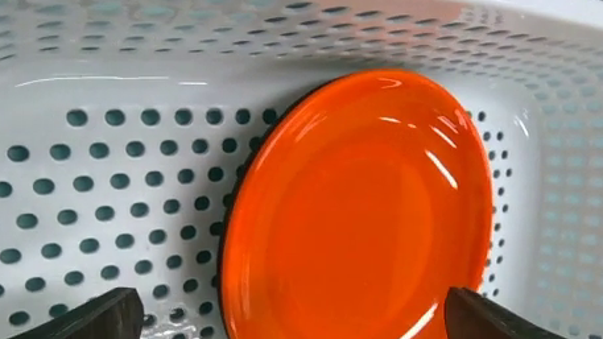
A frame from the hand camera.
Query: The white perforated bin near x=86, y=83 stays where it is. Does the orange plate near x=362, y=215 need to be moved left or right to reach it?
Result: left
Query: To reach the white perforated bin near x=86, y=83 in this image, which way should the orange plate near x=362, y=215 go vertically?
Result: up
